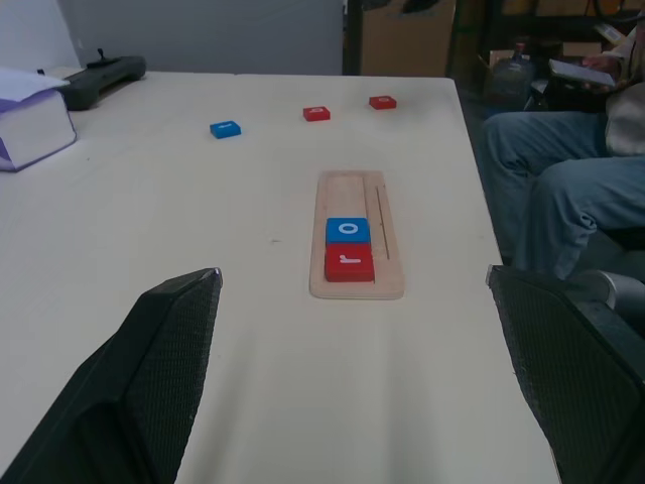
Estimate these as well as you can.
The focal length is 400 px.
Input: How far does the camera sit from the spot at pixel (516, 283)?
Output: 3.5 inches
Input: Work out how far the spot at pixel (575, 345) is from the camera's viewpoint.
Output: 2.7 inches
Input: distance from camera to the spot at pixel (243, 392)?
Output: 7.7 inches
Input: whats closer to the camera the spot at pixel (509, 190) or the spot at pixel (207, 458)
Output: the spot at pixel (207, 458)
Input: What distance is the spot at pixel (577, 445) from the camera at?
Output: 2.7 inches
